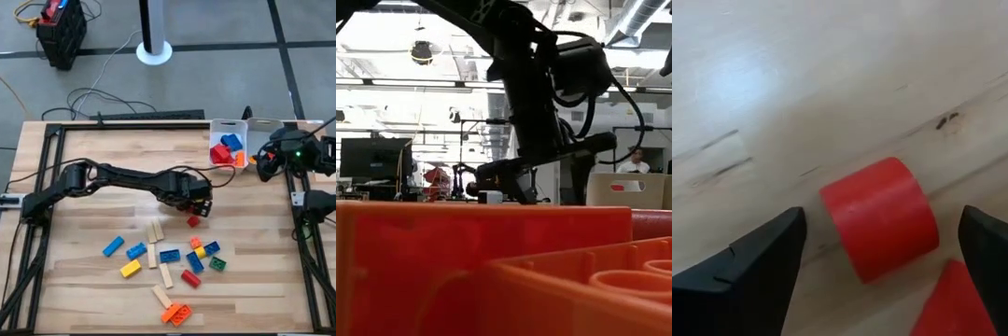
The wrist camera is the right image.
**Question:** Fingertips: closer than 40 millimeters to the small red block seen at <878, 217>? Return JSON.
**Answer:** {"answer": true}

